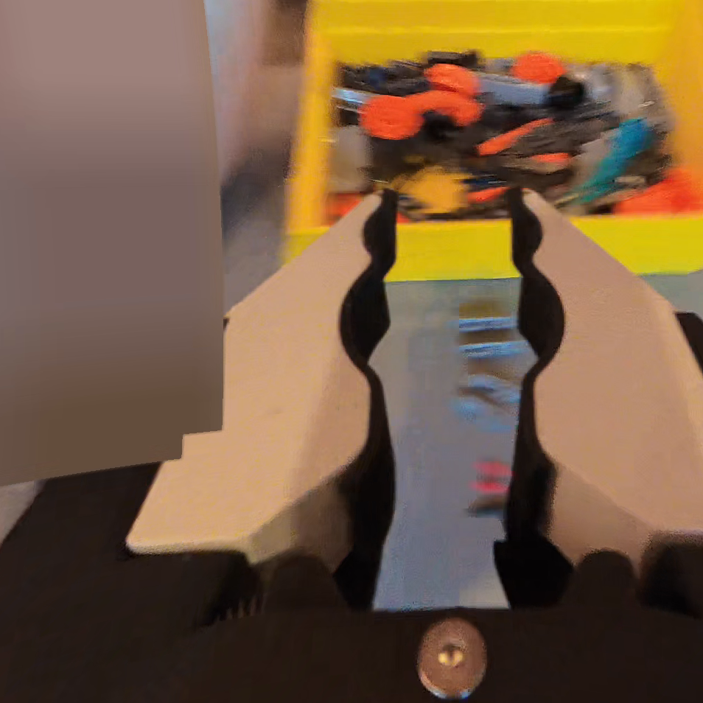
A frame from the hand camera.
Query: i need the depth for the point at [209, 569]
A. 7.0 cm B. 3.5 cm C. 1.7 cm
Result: A. 7.0 cm
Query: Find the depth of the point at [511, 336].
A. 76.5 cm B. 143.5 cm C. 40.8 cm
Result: C. 40.8 cm
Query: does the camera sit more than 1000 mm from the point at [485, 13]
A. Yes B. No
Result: B. No
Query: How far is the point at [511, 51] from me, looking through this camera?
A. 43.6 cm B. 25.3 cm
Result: A. 43.6 cm
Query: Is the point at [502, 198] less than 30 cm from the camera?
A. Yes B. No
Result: B. No
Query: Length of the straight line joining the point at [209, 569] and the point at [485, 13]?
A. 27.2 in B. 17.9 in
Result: B. 17.9 in
